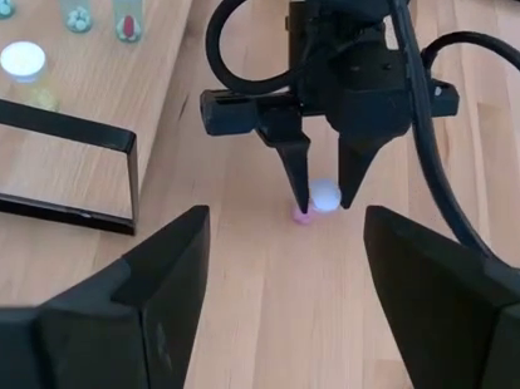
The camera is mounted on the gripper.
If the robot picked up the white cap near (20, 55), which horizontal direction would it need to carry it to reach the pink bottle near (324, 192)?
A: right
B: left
A: right
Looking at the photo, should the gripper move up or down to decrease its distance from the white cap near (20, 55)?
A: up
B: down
A: up
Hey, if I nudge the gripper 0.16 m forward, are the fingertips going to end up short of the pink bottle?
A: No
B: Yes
B: Yes
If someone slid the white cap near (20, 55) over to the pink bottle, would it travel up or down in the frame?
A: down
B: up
A: down
